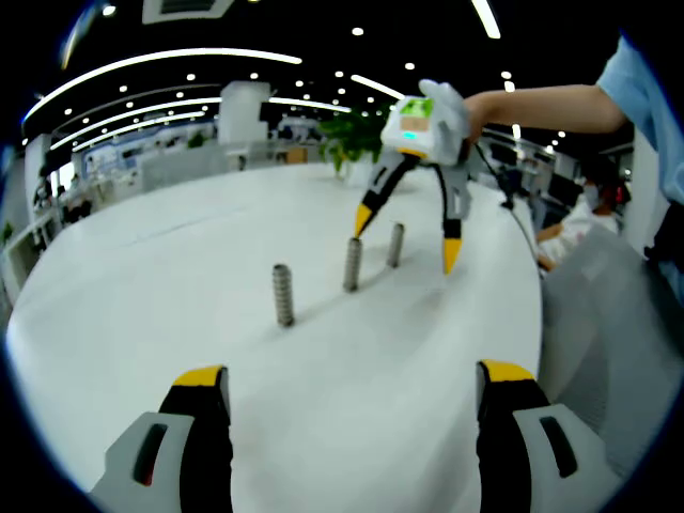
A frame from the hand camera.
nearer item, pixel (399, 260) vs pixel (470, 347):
pixel (470, 347)
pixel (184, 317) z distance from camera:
0.175m
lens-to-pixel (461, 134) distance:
0.156m
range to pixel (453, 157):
0.180m
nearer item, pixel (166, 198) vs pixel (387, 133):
pixel (387, 133)
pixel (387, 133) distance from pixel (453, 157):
0.066m
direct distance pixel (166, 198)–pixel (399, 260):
0.744m
